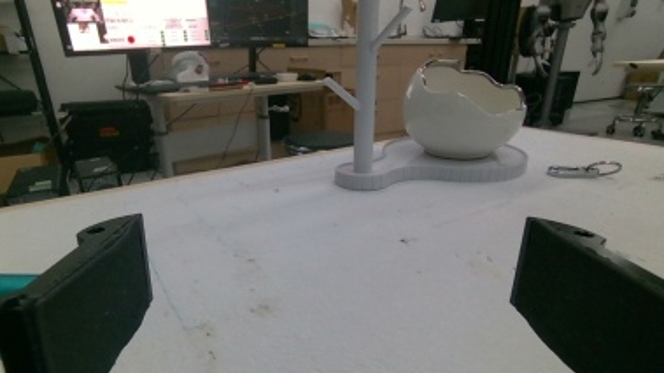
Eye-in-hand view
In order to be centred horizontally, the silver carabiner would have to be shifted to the left.
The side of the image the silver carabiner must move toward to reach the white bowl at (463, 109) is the left.
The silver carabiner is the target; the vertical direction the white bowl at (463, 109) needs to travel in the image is down.
